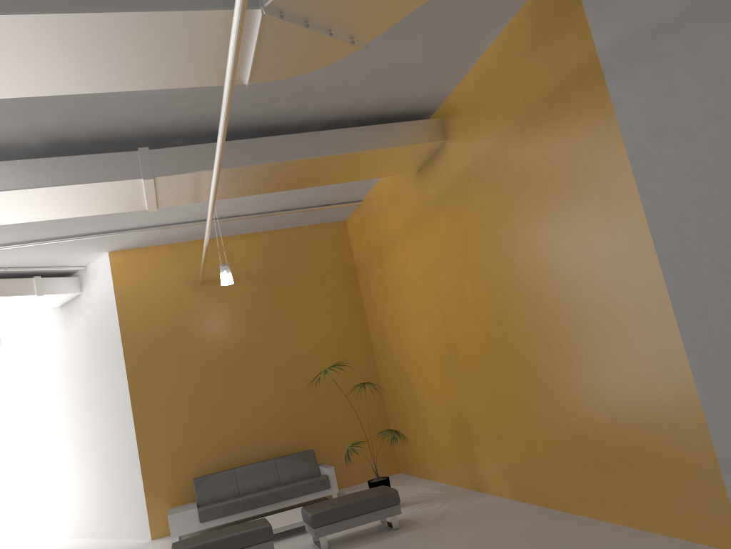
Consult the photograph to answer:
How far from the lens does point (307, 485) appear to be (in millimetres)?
9215

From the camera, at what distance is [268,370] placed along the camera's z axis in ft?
34.4

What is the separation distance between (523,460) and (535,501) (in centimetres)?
42

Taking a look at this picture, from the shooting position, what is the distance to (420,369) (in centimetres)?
911

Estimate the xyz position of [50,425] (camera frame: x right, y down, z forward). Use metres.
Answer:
(-5.95, 2.85, 11.96)

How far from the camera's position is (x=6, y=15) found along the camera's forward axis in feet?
12.0

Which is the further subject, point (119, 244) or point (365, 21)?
point (119, 244)

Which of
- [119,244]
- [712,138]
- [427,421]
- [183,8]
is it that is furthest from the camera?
[119,244]

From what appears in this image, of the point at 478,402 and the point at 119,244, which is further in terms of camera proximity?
the point at 119,244

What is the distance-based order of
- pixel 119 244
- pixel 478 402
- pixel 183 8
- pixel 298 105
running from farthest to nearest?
pixel 119 244
pixel 478 402
pixel 298 105
pixel 183 8

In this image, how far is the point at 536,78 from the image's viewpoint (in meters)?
5.52

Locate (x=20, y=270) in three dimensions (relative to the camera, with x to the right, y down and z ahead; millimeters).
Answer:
(-5479, -62, 10048)

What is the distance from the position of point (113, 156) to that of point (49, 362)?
7249 millimetres

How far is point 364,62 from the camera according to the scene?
5.92 metres

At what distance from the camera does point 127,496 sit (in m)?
9.95

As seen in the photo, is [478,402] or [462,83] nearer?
[462,83]

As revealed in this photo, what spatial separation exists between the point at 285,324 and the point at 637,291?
692 cm

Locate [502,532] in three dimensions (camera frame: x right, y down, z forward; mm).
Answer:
(1274, 2405, 5899)

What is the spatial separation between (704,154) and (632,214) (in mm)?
619

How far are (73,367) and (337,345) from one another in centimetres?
470

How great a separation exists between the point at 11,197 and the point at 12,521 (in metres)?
10.4

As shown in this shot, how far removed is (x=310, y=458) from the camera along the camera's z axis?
393 inches

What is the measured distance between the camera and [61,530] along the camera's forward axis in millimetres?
11713
